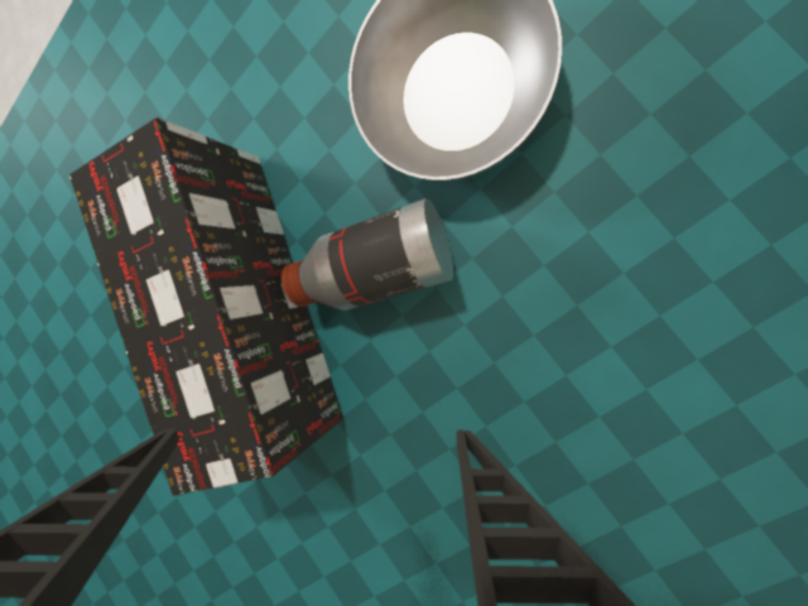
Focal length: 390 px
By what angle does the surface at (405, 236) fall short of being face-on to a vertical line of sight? 10 deg
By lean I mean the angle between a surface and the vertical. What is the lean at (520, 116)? 53 deg
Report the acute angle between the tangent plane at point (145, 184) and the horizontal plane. 0 deg
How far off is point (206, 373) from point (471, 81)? 23.3 cm
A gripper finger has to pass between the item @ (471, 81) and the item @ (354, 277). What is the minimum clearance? 1.1 cm
